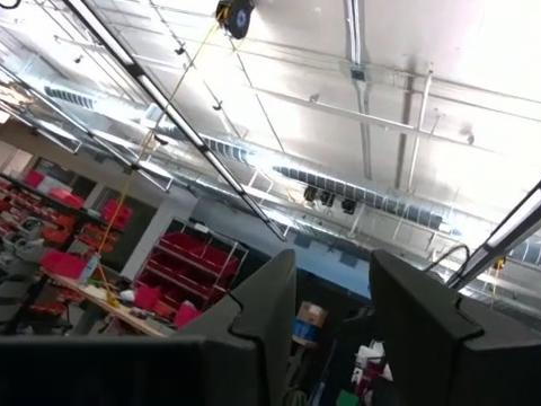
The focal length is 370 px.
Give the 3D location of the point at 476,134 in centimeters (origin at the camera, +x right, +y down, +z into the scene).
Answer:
(149.9, -49.8, 252.0)

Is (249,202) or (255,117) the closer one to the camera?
(255,117)

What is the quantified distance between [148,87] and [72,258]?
1.42 m

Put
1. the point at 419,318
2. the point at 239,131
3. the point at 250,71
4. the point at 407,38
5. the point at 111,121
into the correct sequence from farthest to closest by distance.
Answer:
1. the point at 111,121
2. the point at 239,131
3. the point at 250,71
4. the point at 407,38
5. the point at 419,318

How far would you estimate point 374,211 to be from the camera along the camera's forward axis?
4221 millimetres

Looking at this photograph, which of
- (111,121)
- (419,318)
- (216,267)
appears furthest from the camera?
(111,121)

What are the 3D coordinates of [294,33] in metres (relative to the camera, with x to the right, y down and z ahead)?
(0.177, -1.212, 2.604)

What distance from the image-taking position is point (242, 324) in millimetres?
63

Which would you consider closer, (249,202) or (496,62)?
(496,62)

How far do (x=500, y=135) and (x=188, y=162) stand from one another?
13.308 ft

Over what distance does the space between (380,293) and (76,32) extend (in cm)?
458.5

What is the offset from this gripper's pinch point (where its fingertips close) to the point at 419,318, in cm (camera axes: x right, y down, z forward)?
(0.9, 0.3, -3.7)

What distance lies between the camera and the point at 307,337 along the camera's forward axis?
14.009ft

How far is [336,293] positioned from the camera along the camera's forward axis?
472.8cm

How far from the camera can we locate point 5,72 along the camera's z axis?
483.8 cm

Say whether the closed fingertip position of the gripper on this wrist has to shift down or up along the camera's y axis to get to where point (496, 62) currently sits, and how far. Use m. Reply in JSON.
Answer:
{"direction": "up", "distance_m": 0.818}

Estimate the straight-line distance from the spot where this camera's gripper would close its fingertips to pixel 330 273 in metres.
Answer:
4.96

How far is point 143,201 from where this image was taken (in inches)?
217.91

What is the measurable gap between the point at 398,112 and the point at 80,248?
2768 mm

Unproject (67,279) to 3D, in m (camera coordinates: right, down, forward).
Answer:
(-1.429, 0.539, 2.711)

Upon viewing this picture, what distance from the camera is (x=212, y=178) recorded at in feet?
17.57

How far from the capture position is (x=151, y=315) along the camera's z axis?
2627mm

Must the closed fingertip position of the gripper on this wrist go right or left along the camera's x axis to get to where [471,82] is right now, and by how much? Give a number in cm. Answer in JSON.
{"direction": "right", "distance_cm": 123.4}

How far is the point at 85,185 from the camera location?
204.18 inches

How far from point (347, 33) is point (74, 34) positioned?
2.99 m

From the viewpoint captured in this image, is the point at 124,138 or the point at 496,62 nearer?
the point at 496,62

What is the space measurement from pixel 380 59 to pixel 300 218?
288.8 cm
